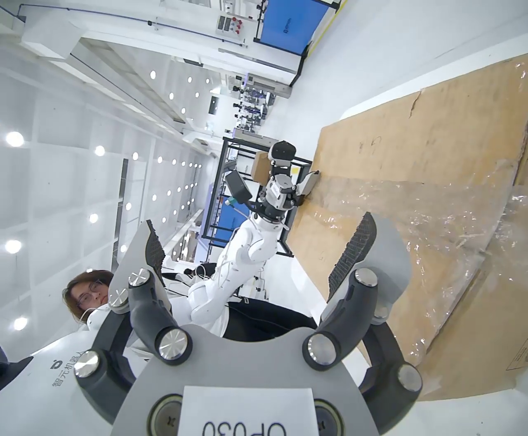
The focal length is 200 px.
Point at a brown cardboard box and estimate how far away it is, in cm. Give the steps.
Location: (261, 168)
Endpoints: (258, 182), (265, 152)
Apparent span = sqrt((265 - 258)^2 + (182 - 152)^2) = 31 px
Actual span: about 23.4 cm
Depth = focal length * actual span / apparent span = 200 * 23.4 / 31 = 151.0 cm
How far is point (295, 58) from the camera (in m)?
3.699
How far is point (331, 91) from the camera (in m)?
2.361
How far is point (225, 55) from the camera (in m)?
3.574
